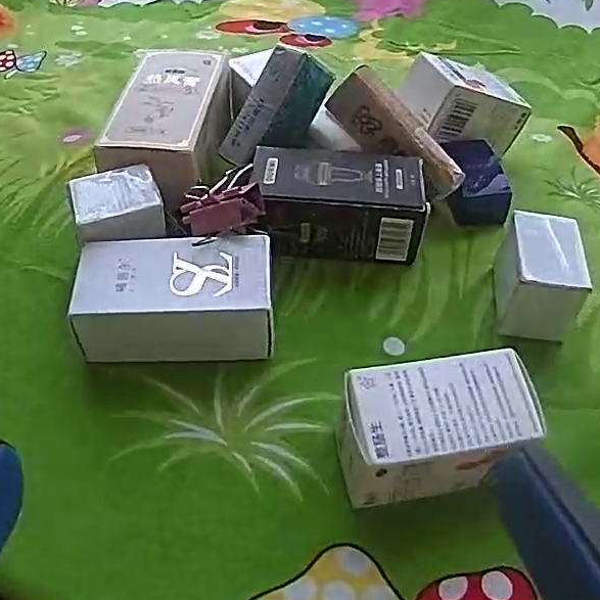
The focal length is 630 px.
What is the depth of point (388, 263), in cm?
30.8
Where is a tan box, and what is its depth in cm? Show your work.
Location: (391, 127)
Opposite edges: (341, 83), (451, 193)
Size in pixels = √((451 − 341)² + (193 − 83)²) = 156 px
True size ≈ 8.0 cm
Depth = focal length × true size ÷ size in pixels = 630 × 8.0 ÷ 156 = 32.3 cm
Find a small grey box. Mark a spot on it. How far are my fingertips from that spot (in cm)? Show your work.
Where the fingertips would meet: at (268, 437), depth ≈ 12.9 cm
Small grey box: at (116, 203), depth ≈ 27.9 cm
Ahead = object depth − fingertip depth = 27.9 − 12.9 = 15.0 cm
Right of the fingertips ≈ -6.8 cm
Down from the fingertips ≈ -6.4 cm
Distance = √(ahead² + right² + down²) = √(15.0² + (-6.8)² + (-6.4)²) = 17.7 cm
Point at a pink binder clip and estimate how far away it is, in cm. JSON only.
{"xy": [223, 205], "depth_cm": 27.2}
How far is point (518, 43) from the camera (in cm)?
46.2
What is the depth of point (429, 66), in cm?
33.5
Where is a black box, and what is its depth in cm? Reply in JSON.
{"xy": [342, 205], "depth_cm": 28.5}
